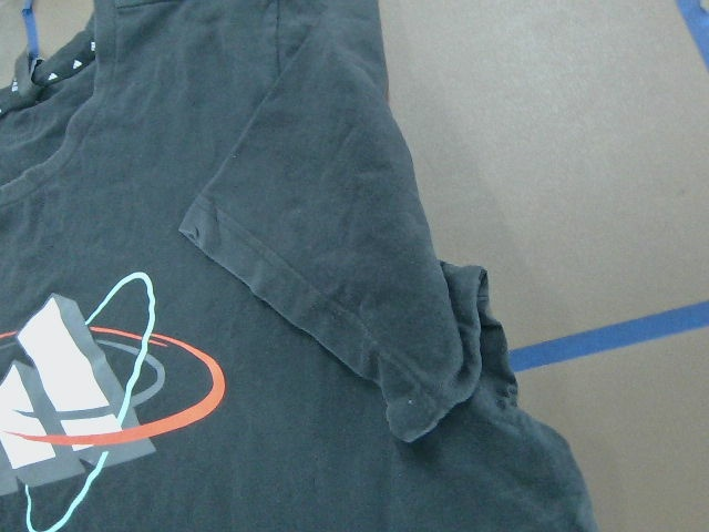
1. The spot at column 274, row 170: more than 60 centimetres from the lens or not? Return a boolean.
false
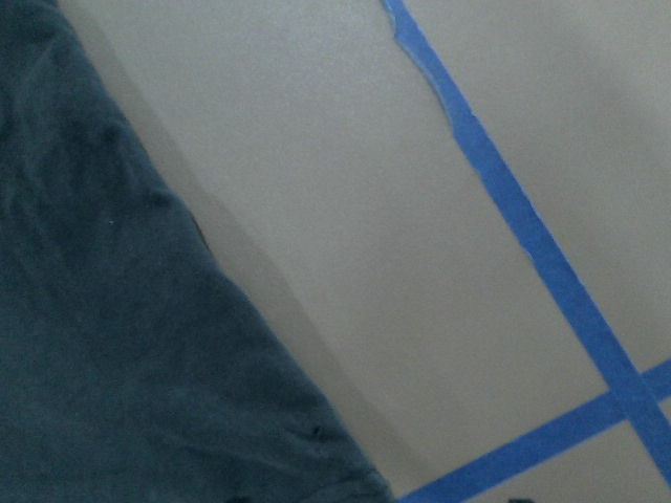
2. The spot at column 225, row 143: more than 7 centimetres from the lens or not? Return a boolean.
true
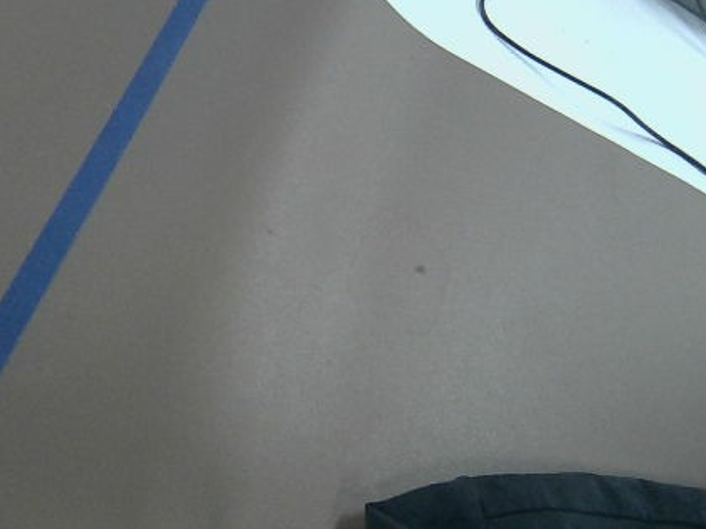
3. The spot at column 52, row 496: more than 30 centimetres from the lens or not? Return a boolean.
false
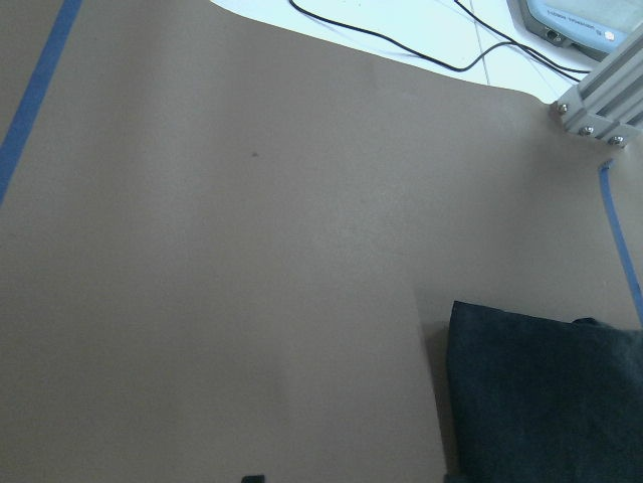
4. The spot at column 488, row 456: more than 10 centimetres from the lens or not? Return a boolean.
true
